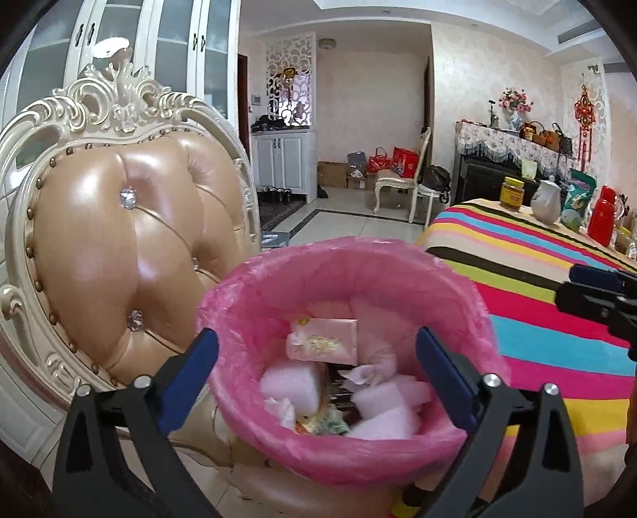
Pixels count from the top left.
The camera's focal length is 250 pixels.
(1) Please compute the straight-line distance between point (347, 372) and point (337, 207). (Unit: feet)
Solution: 9.6
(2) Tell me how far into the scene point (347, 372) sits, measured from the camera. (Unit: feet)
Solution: 0.8
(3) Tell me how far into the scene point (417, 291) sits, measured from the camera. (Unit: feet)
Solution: 0.8
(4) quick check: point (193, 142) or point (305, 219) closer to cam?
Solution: point (193, 142)
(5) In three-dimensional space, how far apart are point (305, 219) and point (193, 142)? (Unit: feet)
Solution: 7.8
